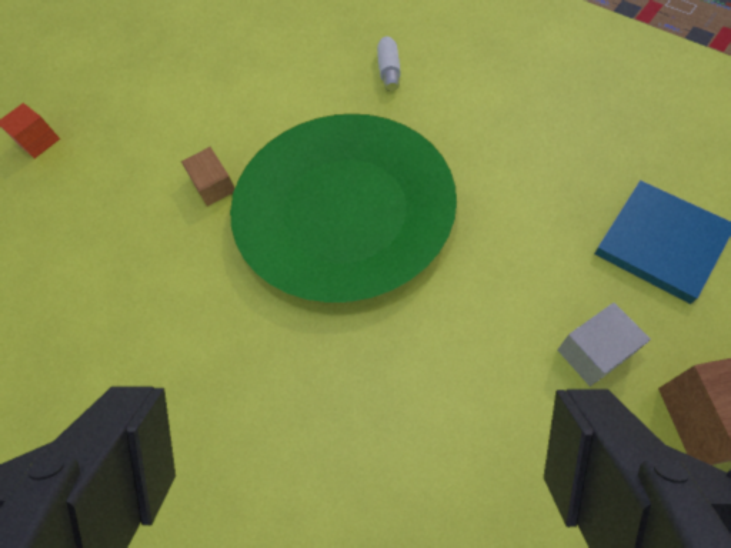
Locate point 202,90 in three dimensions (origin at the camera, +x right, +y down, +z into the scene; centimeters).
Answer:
(-13.7, -15.4, 44.2)

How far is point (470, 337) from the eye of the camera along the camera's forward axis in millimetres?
325

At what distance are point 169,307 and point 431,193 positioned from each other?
19.3 cm

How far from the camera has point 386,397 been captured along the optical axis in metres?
0.312

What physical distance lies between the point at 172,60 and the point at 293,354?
0.299m

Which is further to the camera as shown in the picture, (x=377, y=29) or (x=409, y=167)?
(x=377, y=29)

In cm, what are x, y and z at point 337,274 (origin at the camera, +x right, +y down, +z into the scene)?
(-1.8, 0.0, 34.1)

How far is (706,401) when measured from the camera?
0.850 feet

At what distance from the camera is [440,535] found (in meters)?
0.276

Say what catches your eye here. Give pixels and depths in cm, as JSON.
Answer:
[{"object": "plate", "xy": [343, 207], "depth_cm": 37.1}, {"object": "plug", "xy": [389, 63], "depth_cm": 41.6}, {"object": "cube", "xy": [29, 130], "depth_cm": 40.5}, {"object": "block", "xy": [603, 344], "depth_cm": 28.9}, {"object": "tile", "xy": [666, 241], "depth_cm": 33.4}]

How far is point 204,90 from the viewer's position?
0.442 meters

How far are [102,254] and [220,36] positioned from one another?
0.229 m

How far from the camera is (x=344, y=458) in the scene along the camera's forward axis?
0.977 feet

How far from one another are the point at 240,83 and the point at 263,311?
0.213 metres

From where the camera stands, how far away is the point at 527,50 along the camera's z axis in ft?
1.421

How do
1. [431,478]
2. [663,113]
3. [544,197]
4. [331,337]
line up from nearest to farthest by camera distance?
[431,478] → [331,337] → [544,197] → [663,113]

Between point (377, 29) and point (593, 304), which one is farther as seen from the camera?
point (377, 29)

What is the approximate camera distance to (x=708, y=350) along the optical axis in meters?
0.310
